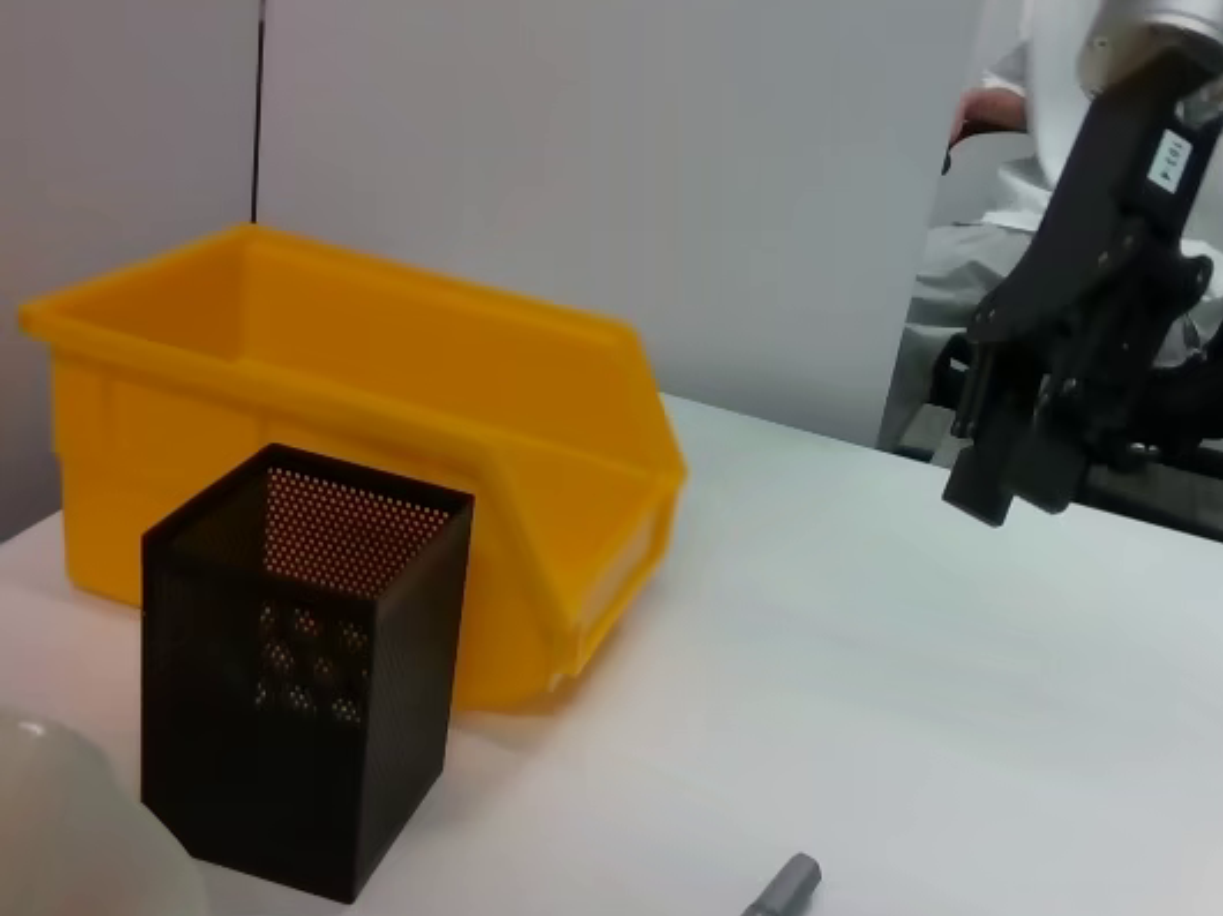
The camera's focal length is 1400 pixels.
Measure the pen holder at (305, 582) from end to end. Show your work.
Real size ≈ 12.9 cm
Opposite edges: (267, 878), (316, 456)
Size in pixels = √((316 − 267)² + (878 − 456)²) = 425 px
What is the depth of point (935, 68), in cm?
77.7
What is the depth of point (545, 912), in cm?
43.8
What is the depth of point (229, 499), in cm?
43.2
